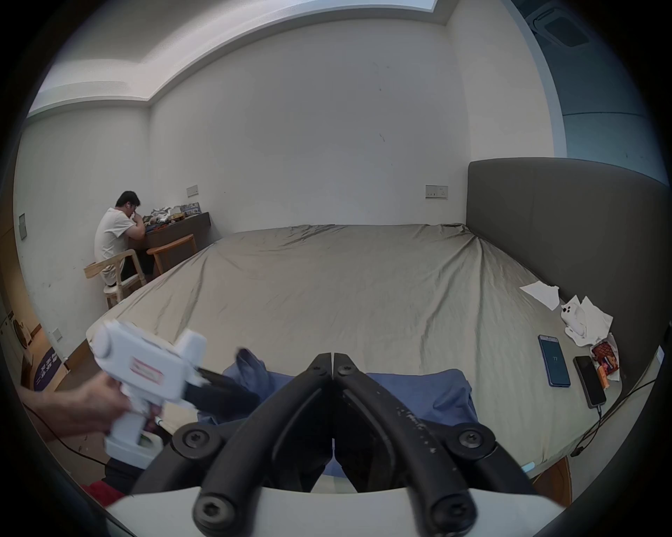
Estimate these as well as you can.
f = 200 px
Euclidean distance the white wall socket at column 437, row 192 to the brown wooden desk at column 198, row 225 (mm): 2041
